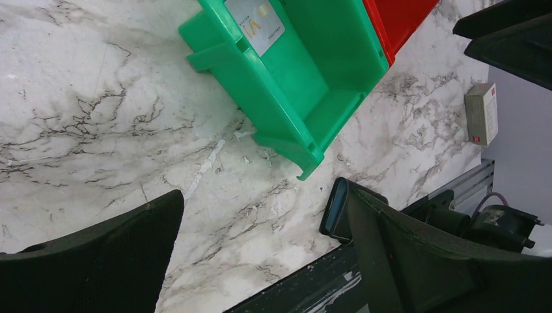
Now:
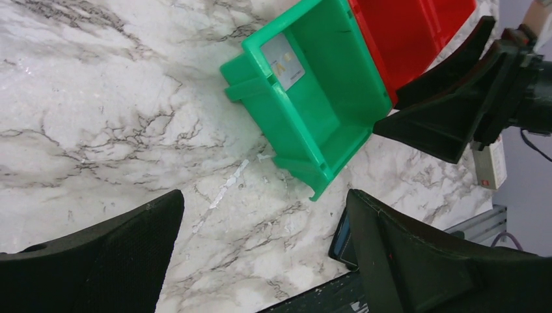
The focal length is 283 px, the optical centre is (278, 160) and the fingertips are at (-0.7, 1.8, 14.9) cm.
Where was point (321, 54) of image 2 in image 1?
[303, 5]
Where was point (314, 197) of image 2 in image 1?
[302, 176]
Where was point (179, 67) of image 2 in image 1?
[124, 31]
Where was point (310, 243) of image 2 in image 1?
[300, 222]
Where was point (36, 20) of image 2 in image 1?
out of view
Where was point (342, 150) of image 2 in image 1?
[332, 121]
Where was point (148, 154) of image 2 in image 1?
[98, 145]
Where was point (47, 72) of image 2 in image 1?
out of view
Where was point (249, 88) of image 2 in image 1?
[217, 55]
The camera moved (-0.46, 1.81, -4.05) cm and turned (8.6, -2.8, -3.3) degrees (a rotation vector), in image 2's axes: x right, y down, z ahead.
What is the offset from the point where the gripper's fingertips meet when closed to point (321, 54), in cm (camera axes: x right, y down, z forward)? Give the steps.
Same point in image 1: (303, 5)
Lens distortion: small
With the camera's turn undone = (303, 5) rotated by (-8.6, 2.8, 3.3) degrees = (322, 58)
Shift in y = 58 − 54 = 4 px, too small to triangulate
Estimated depth ≈ 30.9 cm
Right of the camera = (x − centre x) × depth / focal length = (321 − 278) × 30.9 / 283 = 4.7 cm
Down from the camera = (y − centre y) × depth / focal length = (54 − 160) × 30.9 / 283 = -11.6 cm
From the fingertips = (right, down, depth) − fingertips = (4.7, -11.6, 30.9) − (-0.7, 1.8, 14.9) = (5.4, -13.4, 16.0) cm
Would the fingertips close on that exact spot? no
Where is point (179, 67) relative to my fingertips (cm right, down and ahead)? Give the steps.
Same point in image 1: (124, 31)
Lens distortion: small
With the camera's turn undone = (124, 31) rotated by (-8.6, 2.8, 3.3) degrees = (155, 74)
Shift in x = 155 − 179 = -24 px
Pixels from centre = 155 − 278 = -123 px
Depth = (focal length × move right − pixels from centre × move ahead) / shift = (283 × (-0.46) − (-123) × (-4.05)) / (-24) = (-130.18 − 498.15) / (-24) = -628.33 / (-24) = 26.2 cm
Right of the camera = (x − centre x) × depth / focal length = (179 − 278) × 26.2 / 283 = -9.2 cm
Down from the camera = (y − centre y) × depth / focal length = (67 − 160) × 26.2 / 283 = -8.6 cm
From the fingertips = (right, down, depth) − fingertips = (-9.2, -8.6, 26.2) − (-0.7, 1.8, 14.9) = (-8.5, -10.4, 11.3) cm
Would the fingertips close on that exact spot? no
